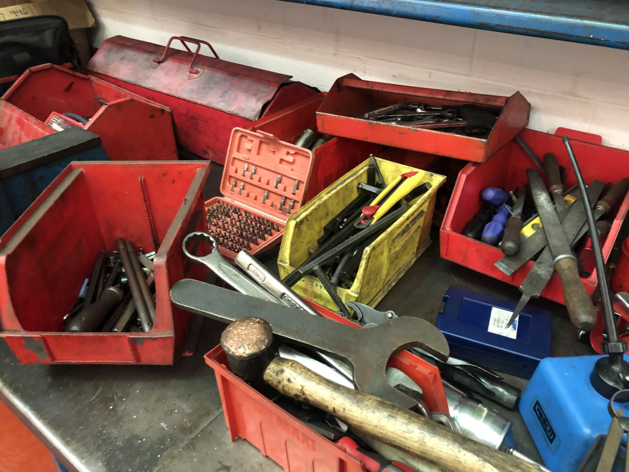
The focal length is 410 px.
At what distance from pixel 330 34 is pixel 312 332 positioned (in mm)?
989

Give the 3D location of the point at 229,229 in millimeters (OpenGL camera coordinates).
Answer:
(-210, 15, -1017)

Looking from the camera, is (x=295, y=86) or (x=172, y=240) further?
(x=295, y=86)

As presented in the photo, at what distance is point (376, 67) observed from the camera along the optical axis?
1185 millimetres

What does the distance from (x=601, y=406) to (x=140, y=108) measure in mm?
1277

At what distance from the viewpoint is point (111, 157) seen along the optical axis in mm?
1214

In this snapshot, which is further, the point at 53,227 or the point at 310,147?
the point at 310,147

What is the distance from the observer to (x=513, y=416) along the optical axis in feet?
2.08

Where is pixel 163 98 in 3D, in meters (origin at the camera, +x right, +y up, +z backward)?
(-0.49, 0.45, -1.34)

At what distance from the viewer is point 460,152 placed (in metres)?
0.83

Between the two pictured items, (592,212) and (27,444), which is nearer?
(592,212)

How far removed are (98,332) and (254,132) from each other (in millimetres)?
587

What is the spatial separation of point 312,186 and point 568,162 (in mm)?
595

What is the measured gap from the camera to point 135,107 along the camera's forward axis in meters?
1.21

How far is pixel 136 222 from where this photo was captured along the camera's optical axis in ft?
3.01

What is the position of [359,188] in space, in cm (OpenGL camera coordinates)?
(11, 11, -99)

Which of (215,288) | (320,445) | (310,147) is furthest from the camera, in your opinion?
(310,147)

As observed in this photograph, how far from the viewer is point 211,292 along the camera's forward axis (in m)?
0.60

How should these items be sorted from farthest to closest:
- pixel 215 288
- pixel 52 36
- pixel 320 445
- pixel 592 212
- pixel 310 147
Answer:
pixel 52 36
pixel 310 147
pixel 592 212
pixel 215 288
pixel 320 445

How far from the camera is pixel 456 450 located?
38 centimetres

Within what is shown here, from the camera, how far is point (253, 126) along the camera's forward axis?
1.04 m

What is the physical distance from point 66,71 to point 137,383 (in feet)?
3.97

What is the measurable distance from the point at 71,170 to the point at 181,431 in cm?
55
